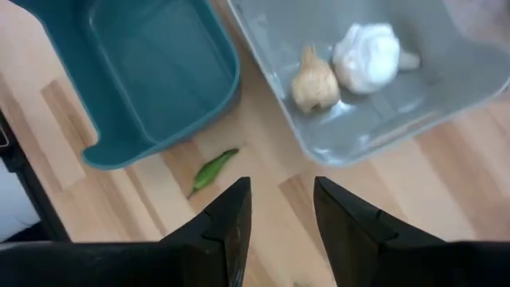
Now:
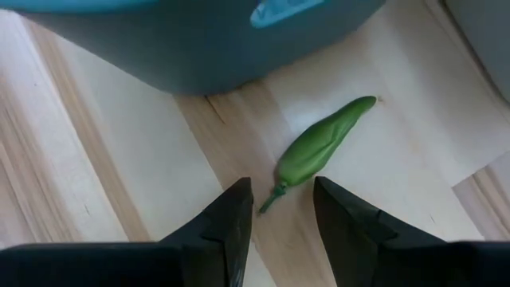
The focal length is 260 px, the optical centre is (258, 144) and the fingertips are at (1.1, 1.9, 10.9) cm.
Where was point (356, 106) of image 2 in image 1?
[226, 154]
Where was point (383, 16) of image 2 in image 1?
[249, 99]
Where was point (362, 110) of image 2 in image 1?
[230, 155]
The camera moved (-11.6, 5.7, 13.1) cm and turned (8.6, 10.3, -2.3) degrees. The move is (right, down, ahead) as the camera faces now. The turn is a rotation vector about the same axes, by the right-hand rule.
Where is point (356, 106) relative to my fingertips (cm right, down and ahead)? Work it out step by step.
In image 1: (226, 154)
Lens distortion: small
Without the rotation = (226, 154) rotated by (-8.6, -10.3, 2.3) degrees = (175, 193)
Shift in x = 175 − 356 = -181 px
Pixels from centre = 175 − 258 = -83 px
Depth = (focal length × move right − pixels from centre × move ahead) ÷ shift = (260 × (-11.6) − (-83) × 13.1) ÷ (-181) = (-3016 − (-1087.3)) ÷ (-181) = -1928.7 ÷ (-181) = 10.7 cm
Right of the camera = (x − centre x) × depth ÷ focal length = (356 − 258) × 10.7 ÷ 260 = 4.0 cm
Down from the camera = (y − centre y) × depth ÷ focal length = (106 − 144) × 10.7 ÷ 260 = -1.6 cm
From the fingertips = (right, down, depth) − fingertips = (4.0, -1.6, 10.7) − (1.1, 1.9, 10.9) = (2.9, -3.5, -0.2) cm
Would the fingertips close on that exact spot? no
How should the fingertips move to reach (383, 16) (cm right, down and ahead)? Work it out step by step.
In image 1: (249, 99)
Lens distortion: small
Without the rotation = (249, 99) rotated by (-8.6, -10.3, 2.3) degrees = (203, 137)
Shift in x = 203 − 383 = -180 px
Pixels from centre = 203 − 258 = -55 px
Depth = (focal length × move right − pixels from centre × move ahead) ÷ shift = (260 × (-11.6) − (-55) × 13.1) ÷ (-180) = (-3016 − (-720.5)) ÷ (-180) = -2295.5 ÷ (-180) = 12.8 cm
Right of the camera ≈ 6.3 cm
Down from the camera ≈ -6.4 cm
From the fingertips = (right, down, depth) − fingertips = (6.3, -6.4, 12.8) − (1.1, 1.9, 10.9) = (5.2, -8.3, 1.9) cm
Would the fingertips close on that exact spot? no
